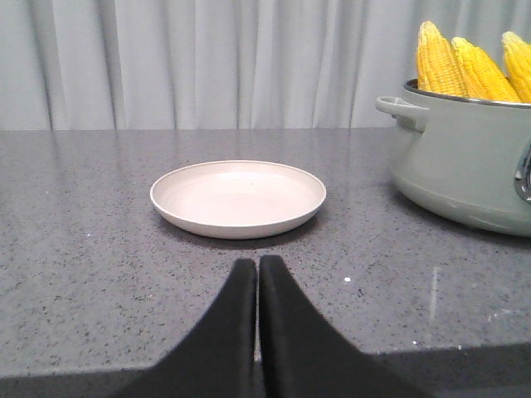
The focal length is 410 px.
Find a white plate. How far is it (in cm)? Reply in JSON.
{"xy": [227, 199], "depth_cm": 48.5}
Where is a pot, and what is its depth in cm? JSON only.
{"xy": [461, 149], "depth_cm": 39.5}
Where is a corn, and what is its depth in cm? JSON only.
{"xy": [440, 72], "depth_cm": 45.6}
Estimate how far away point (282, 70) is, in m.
0.842
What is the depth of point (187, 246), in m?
0.394
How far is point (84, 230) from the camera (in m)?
0.427
